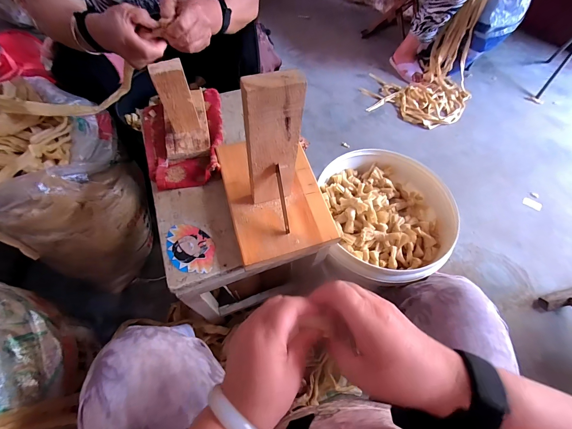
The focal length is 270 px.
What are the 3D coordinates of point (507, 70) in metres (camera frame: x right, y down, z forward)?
(1.053, -0.685, 1.302)

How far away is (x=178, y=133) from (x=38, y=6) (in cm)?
40.3

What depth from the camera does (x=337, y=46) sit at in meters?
1.381

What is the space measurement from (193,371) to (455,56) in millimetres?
1457

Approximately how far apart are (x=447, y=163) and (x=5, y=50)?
5.217 ft

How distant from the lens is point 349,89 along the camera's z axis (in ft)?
4.097

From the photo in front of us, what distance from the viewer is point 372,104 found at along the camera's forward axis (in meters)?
1.169

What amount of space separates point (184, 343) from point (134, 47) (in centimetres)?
45.0

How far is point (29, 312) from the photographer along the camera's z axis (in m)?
0.465

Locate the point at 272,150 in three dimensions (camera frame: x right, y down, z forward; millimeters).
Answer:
(-16, -73, 310)

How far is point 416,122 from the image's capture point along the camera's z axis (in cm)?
112.6

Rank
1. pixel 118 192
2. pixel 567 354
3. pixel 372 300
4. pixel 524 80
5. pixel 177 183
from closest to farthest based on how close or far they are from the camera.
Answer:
pixel 372 300
pixel 177 183
pixel 118 192
pixel 567 354
pixel 524 80

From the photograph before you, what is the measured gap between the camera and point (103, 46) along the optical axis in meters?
0.483

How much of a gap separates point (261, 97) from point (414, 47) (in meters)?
1.306

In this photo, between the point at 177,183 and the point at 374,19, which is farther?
the point at 374,19

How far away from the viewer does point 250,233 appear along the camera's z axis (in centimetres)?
37.7

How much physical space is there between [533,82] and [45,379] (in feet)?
6.393

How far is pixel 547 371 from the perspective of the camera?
0.706 metres

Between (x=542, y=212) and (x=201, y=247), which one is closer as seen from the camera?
(x=201, y=247)

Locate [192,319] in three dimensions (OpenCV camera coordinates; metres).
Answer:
(-0.236, 0.266, 0.691)

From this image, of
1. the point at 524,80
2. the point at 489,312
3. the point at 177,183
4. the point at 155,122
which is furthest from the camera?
the point at 524,80

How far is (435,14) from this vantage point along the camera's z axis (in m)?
1.020
